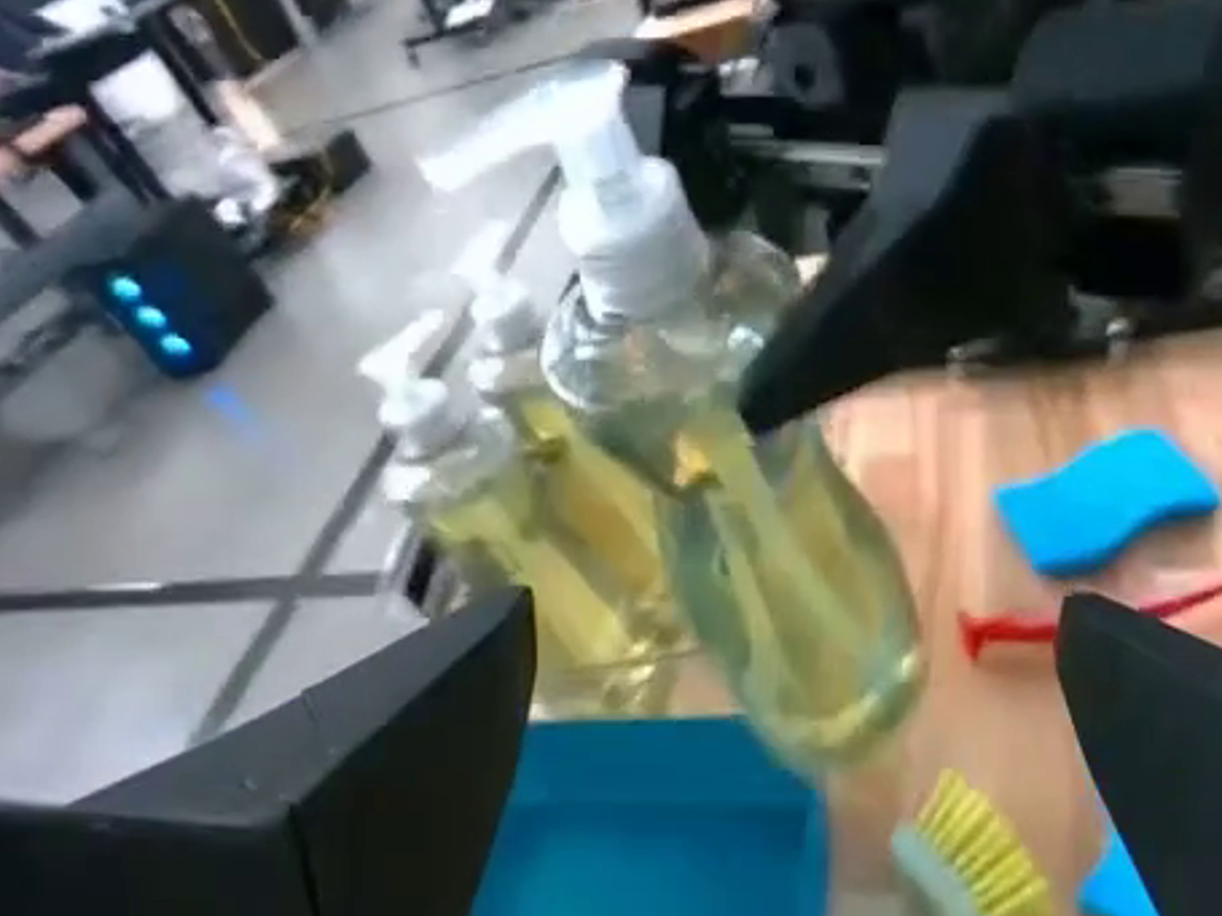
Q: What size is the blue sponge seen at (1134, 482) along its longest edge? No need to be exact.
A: 0.12 m
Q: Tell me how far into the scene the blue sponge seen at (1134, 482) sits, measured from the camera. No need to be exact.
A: 0.52 m
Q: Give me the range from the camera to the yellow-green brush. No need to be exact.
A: 0.37 m
